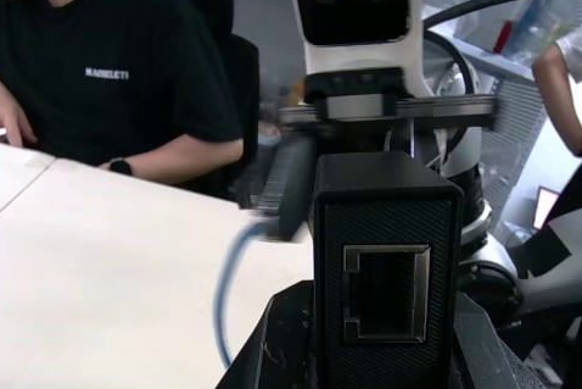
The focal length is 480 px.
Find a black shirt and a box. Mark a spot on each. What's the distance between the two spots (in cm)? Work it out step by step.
Black shirt: at (108, 76), depth ~ 84.9 cm
Box: at (382, 370), depth ~ 7.2 cm
Gap in the image plane ~ 51.5 cm
Depth gap = 84.9 - 7.2 = 77.7 cm
Distance = sqrt(gap in the image plane**2 + depth gap**2) = sqrt(51.5**2 + 77.7**2) = 93.2 cm
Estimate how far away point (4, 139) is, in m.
0.827
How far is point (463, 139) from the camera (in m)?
0.280
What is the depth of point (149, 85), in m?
0.863
